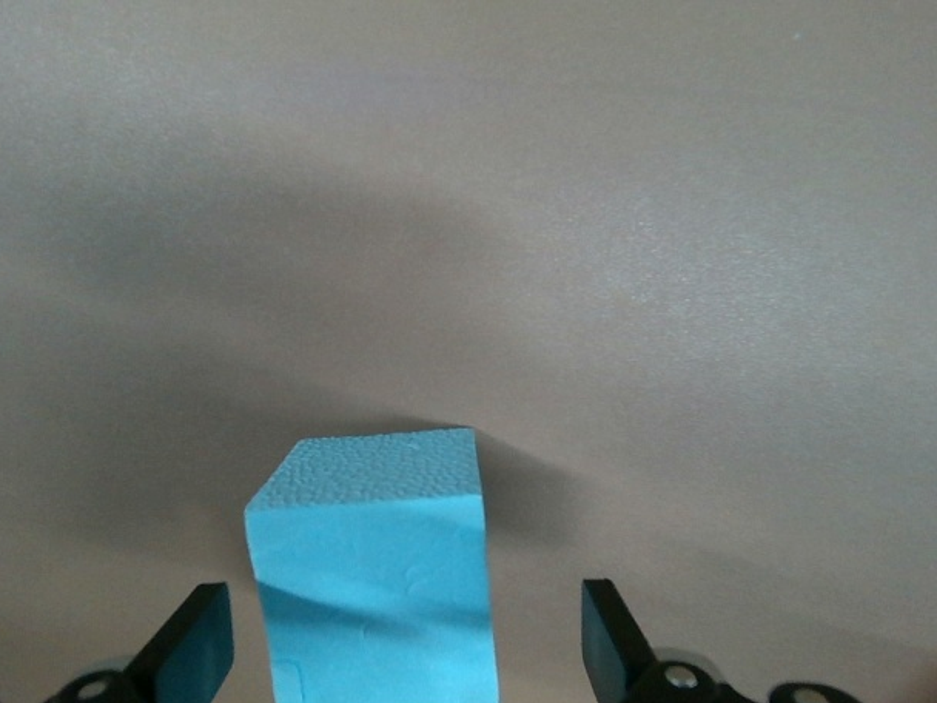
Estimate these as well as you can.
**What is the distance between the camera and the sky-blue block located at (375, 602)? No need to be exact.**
Roughly 0.14 m.

